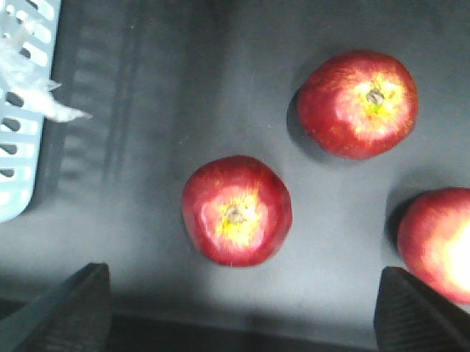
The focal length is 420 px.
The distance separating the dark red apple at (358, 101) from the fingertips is 16.9 cm.
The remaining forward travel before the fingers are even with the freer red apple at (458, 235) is 13.0 cm.
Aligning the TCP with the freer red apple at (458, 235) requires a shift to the right.
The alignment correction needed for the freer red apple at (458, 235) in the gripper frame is 12.7 cm to the right and 4.8 cm down.
